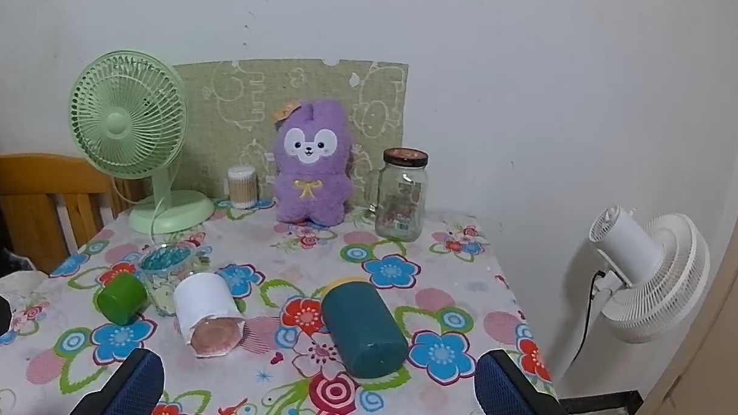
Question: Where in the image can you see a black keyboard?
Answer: This image doesn't seem to have a black keyboard in it.

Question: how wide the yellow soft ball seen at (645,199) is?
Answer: I can't find the yellow soft ball in this picture.

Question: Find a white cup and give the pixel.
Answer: (206,315)

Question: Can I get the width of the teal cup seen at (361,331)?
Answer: 2.6 inches.

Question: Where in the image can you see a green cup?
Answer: (121,298)

